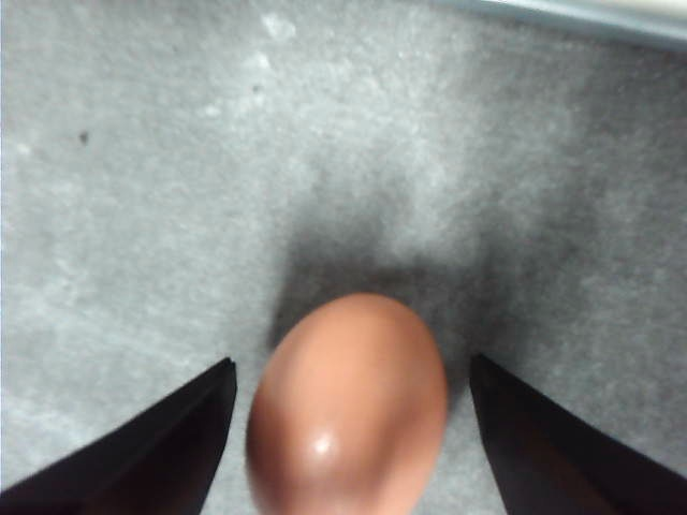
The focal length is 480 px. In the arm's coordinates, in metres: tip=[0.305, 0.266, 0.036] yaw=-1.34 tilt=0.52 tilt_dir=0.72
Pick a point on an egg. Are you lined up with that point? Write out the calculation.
Egg: pixel (347, 421)
Spot straight below the gripper: (355, 372)
Error right in the image ≈ 0.005 m
Error up in the image ≈ -0.004 m
Image right, in the arm's axes = (cos(yaw), sin(yaw)) = (cos(-1.34), sin(-1.34)) = (0.229, -0.973)
Image up, in the arm's axes = (-sin(yaw), cos(yaw)) = (0.973, 0.229)
Move = error right * image right + error up * image up = 0.005 * (0.229, -0.973) + (-0.004) * (0.973, 0.229) = (-0.003, -0.006) m
Target = tip + move = (0.305, 0.266) + (-0.003, -0.006) = (0.302, 0.260) m
Length of the move = sqrt((-0.003)^2 + (-0.006)^2) = 0.007 m
Lined up (within 0.02 m)? 0.007 < 0.02, so yes
